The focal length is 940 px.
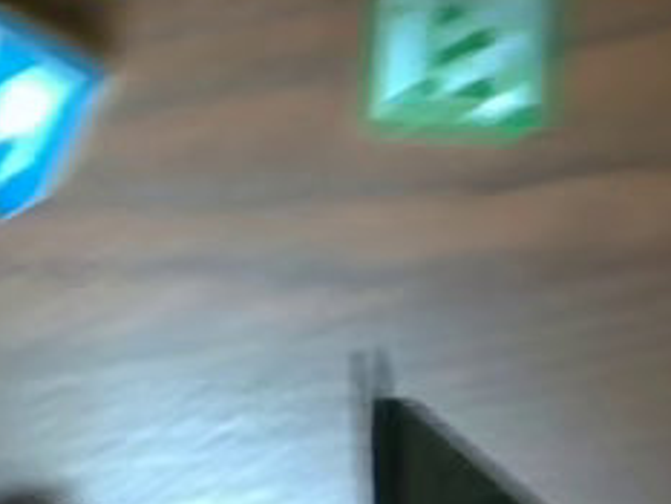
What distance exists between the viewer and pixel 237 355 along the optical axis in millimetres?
214

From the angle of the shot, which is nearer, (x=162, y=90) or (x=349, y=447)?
(x=162, y=90)

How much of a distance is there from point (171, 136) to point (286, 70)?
2.9 cm

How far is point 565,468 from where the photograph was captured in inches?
8.81

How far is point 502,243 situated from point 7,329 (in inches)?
4.38

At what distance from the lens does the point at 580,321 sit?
0.709 ft

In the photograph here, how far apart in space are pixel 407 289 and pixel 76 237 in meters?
0.07

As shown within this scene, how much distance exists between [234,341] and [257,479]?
3.3 centimetres

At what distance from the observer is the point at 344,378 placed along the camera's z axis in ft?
0.71

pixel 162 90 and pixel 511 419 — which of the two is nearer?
pixel 162 90

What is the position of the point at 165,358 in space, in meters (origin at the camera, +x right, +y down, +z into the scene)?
(-0.039, 0.024, 0.213)

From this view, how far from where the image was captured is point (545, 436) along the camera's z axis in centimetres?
22.2

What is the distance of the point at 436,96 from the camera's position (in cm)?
17.2

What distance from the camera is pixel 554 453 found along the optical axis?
0.731 feet

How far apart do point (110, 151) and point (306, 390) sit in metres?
0.07

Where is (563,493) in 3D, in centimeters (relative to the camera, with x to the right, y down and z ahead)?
(4.7, 5.2, 22.5)

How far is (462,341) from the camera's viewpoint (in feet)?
0.71

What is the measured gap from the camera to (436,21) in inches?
6.64

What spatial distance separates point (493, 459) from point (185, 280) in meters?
0.08

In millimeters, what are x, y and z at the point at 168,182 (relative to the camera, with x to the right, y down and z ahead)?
(-37, -15, 203)

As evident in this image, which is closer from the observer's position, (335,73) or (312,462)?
(335,73)
